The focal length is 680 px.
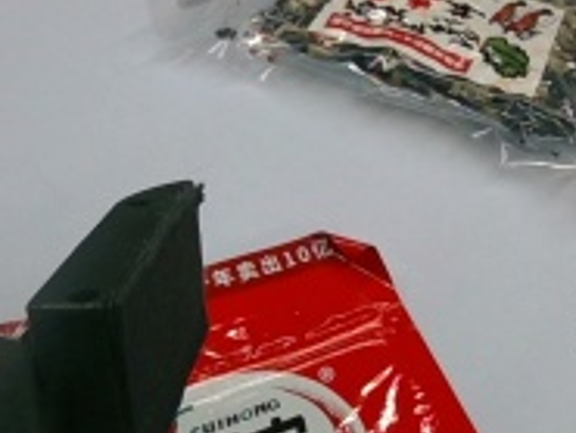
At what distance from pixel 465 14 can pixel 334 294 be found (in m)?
0.200

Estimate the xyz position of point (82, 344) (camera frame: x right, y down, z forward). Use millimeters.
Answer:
(-22, 14, 76)

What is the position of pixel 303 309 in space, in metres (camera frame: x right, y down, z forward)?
(0.006, 0.034, 0.245)

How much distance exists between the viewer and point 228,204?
29.0 cm

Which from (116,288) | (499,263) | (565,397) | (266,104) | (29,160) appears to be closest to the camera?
(116,288)

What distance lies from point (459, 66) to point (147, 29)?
0.536 feet

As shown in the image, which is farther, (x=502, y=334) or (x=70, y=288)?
(x=502, y=334)

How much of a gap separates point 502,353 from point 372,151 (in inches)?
4.56

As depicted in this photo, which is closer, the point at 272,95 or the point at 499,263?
the point at 499,263

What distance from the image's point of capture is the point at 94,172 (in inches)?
11.76

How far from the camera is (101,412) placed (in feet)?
0.255

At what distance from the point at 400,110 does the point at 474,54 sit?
0.050 m

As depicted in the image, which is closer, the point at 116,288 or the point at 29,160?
the point at 116,288

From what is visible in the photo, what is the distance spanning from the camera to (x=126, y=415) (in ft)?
0.255

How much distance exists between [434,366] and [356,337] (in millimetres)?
30

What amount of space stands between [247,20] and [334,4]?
1.93 inches

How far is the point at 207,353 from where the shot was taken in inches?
9.16

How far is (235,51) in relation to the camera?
344 millimetres

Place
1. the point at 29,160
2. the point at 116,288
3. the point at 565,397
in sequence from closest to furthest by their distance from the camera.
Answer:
1. the point at 116,288
2. the point at 565,397
3. the point at 29,160

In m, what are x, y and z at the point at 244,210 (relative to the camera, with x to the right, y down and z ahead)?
(-0.018, -0.002, 0.289)

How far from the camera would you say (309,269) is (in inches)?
9.99

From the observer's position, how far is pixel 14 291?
0.842ft

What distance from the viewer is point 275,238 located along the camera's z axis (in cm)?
27.9
